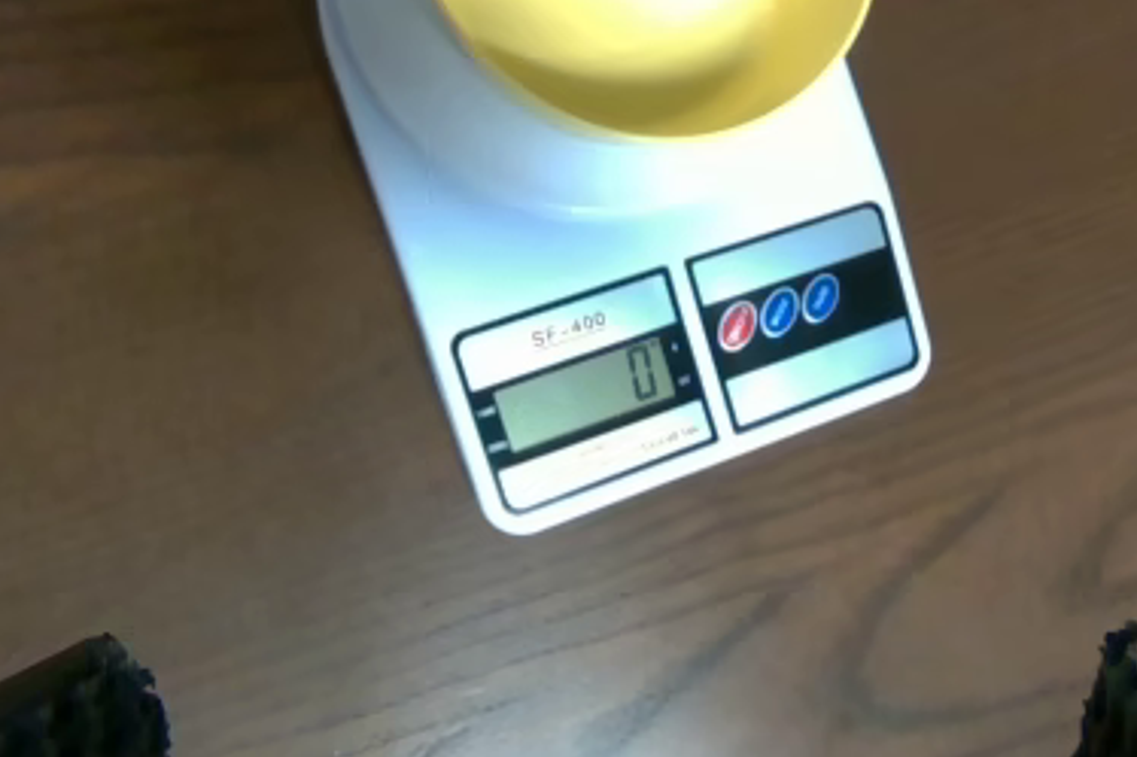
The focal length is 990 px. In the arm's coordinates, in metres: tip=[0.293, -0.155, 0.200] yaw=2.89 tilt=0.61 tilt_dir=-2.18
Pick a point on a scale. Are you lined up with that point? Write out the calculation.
Scale: at (664, 290)
Going straight down, the gripper lands at: (459, 550)
Error right in the image ≈ 0.056 m
Error up in the image ≈ 0.078 m
Image right, in the arm's axes = (cos(yaw), sin(yaw)) = (cos(2.89), sin(2.89)) = (-0.969, 0.249)
Image up, in the arm's axes = (-sin(yaw), cos(yaw)) = (-0.249, -0.969)
Move = error right × image right + error up × image up = 0.056 × (-0.969, 0.249) + 0.078 × (-0.249, -0.969) = (-0.074, -0.062) m
Goal = tip + move = (0.293, -0.155) + (-0.074, -0.062) = (0.219, -0.217) m
Distance to move = √((-0.074)² + (-0.062)²) = 0.097 m
Lined up (within 0.02 m)? 0.097 ≥ 0.02, so no
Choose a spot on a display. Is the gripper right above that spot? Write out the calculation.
Display: at (597, 390)
Going straight down, the gripper lands at: (459, 550)
Error right in the image ≈ 0.038 m
Error up in the image ≈ 0.047 m
Image right, in the arm's axes = (cos(yaw), sin(yaw)) = (cos(2.89), sin(2.89)) = (-0.969, 0.249)
Image up, in the arm's axes = (-sin(yaw), cos(yaw)) = (-0.249, -0.969)
Move = error right × image right + error up × image up = 0.038 × (-0.969, 0.249) + 0.047 × (-0.249, -0.969) = (-0.049, -0.036) m
Goal = tip + move = (0.293, -0.155) + (-0.049, -0.036) = (0.244, -0.191) m
Distance to move = √((-0.049)² + (-0.036)²) = 0.061 m
Lined up (within 0.02 m)? 0.061 ≥ 0.02, so no
